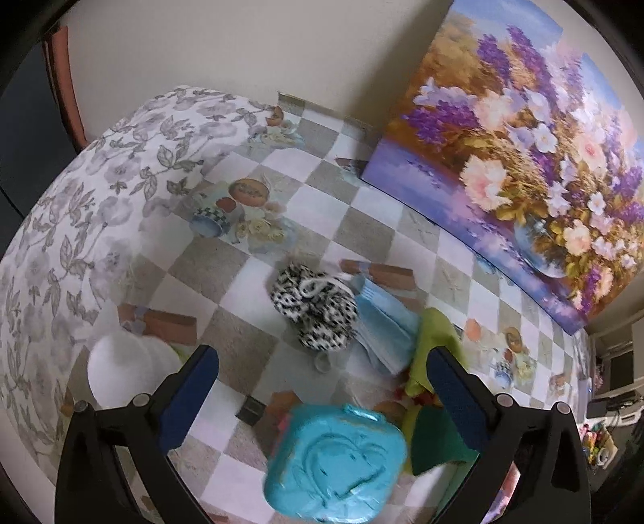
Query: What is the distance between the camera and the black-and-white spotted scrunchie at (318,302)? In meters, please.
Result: 0.216m
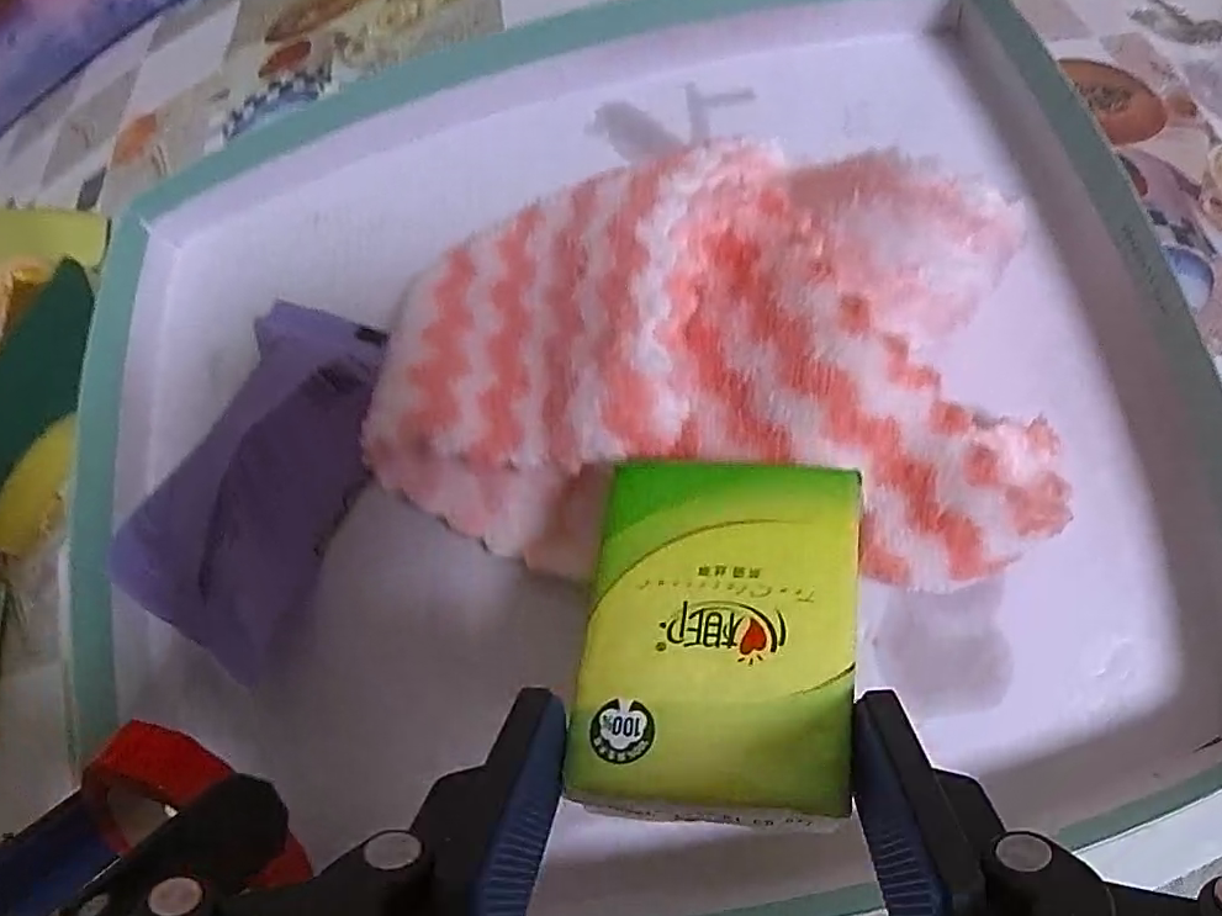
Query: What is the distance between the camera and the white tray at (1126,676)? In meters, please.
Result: 0.154m
